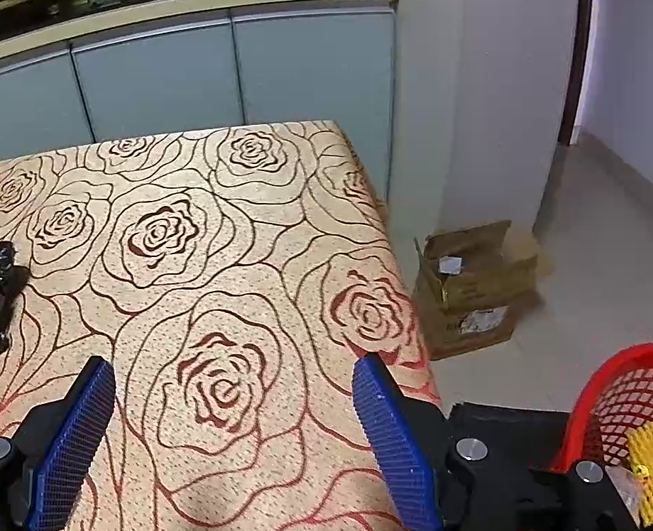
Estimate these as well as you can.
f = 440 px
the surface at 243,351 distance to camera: 23.4 centimeters
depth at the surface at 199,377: 21.9 centimeters
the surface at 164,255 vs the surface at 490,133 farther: the surface at 490,133
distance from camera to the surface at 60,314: 24.5 centimeters
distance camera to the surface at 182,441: 19.0 centimeters
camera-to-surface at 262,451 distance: 19.0 centimeters
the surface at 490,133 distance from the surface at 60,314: 86.2 centimeters
